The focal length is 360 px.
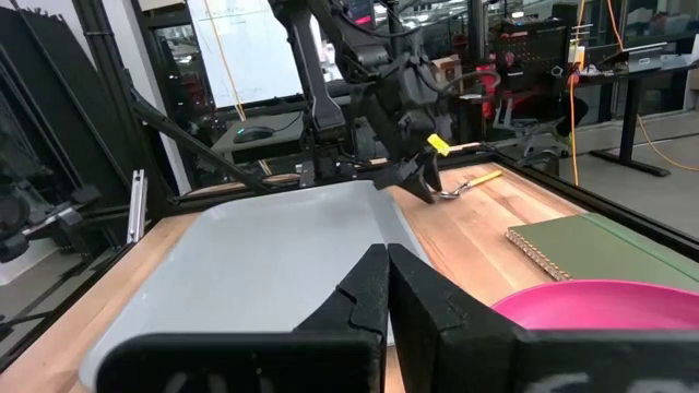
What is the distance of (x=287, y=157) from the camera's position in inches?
44.76

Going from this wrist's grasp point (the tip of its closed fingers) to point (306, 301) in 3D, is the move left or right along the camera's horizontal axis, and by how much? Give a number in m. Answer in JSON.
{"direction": "left", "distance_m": 0.069}

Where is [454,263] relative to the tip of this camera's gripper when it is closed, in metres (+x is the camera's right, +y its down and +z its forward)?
(0.115, 0.065, 0.340)

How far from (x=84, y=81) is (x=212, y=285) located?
204.7 centimetres

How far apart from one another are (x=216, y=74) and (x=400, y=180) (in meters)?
2.685

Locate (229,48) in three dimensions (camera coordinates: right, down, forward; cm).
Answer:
(-98.4, -116.5, 274.2)

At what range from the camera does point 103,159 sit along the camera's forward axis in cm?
202.3

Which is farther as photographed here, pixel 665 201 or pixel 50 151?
pixel 665 201

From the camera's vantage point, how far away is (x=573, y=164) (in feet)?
9.687

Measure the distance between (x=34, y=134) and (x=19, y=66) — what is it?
29.9cm

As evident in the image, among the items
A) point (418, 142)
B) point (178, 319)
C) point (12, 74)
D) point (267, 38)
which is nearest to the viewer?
point (178, 319)

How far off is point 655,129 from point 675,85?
52.6 centimetres

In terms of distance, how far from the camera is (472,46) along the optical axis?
10.570ft

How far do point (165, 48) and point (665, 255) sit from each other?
11.329ft

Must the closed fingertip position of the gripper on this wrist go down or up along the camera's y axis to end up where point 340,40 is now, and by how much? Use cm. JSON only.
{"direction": "up", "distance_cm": 27.9}

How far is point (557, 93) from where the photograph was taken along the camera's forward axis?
2.331m

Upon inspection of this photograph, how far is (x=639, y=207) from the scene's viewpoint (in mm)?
2233

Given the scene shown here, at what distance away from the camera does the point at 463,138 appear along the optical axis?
2940mm

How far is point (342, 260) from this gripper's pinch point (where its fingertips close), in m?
0.395

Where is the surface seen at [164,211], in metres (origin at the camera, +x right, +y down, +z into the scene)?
(-0.424, 0.029, 0.777)

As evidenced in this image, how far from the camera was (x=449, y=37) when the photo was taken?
11.091 ft

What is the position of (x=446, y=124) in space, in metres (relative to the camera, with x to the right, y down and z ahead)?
(0.138, -0.112, 0.541)

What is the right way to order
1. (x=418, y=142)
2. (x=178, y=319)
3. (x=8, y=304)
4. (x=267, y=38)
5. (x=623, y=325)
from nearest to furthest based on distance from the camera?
(x=623, y=325) → (x=178, y=319) → (x=418, y=142) → (x=8, y=304) → (x=267, y=38)

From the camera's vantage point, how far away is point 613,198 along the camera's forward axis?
7.924 feet

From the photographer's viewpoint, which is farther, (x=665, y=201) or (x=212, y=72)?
(x=212, y=72)

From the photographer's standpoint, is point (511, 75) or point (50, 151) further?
point (511, 75)

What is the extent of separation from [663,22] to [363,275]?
15.304 ft
